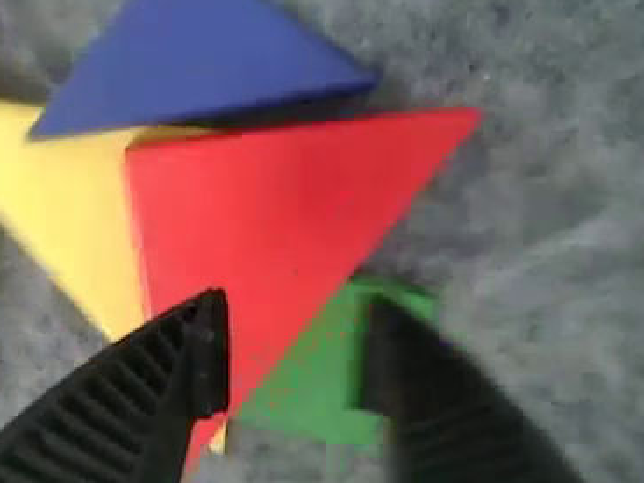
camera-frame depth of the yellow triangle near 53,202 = 15.6 cm
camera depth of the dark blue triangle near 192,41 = 15.3 cm
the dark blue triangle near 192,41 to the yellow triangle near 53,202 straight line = 4.3 cm
